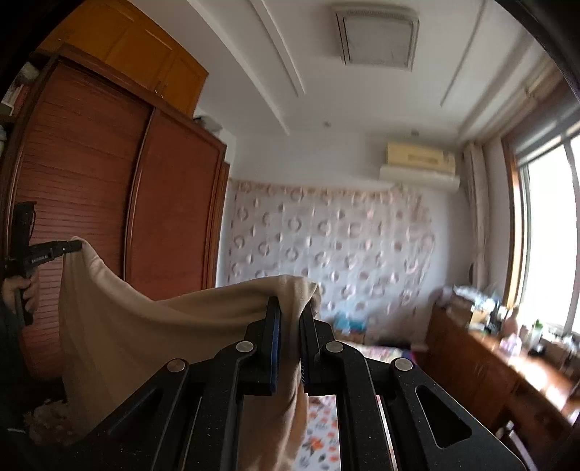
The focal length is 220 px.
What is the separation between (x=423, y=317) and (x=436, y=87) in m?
2.094

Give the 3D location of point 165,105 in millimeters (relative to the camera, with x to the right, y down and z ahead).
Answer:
(-668, -765, 897)

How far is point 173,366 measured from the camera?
0.065 meters

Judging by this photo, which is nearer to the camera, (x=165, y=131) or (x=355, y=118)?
(x=165, y=131)

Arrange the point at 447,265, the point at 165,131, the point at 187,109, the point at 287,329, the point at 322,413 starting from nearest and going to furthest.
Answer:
the point at 287,329 < the point at 322,413 < the point at 165,131 < the point at 187,109 < the point at 447,265

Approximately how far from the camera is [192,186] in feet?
4.195

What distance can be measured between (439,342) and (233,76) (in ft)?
9.252

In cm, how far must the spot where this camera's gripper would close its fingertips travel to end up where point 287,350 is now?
3.3

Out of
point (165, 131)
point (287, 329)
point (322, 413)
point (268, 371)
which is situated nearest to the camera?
point (268, 371)

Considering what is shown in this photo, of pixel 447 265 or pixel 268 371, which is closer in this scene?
pixel 268 371

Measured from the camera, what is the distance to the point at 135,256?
92.6cm

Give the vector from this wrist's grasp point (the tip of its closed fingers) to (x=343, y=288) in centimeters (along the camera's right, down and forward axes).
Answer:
(53.9, 36.7, 203.2)

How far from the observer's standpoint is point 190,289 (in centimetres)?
138.9

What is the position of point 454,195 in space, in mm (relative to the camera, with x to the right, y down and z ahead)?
(1715, -543, 1824)

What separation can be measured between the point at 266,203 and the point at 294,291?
7.622 ft

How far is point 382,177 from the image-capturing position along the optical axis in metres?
1.981

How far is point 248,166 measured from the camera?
244.1 cm

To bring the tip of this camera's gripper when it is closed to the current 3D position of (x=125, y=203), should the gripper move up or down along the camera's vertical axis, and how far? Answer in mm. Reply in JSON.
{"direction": "up", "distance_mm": 245}

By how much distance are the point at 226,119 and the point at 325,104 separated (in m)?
1.057

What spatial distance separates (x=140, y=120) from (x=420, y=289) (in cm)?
254.8

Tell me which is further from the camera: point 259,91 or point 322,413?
point 259,91

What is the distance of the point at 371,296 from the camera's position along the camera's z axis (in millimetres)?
2078

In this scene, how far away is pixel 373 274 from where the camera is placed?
2.075 m

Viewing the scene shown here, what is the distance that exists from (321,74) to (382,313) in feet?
7.216

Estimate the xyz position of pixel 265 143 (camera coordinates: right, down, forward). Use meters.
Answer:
(-0.277, -1.208, 2.397)

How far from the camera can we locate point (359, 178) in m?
2.110

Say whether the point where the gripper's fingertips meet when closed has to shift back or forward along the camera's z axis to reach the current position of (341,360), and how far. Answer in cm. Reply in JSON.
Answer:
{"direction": "back", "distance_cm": 5.8}
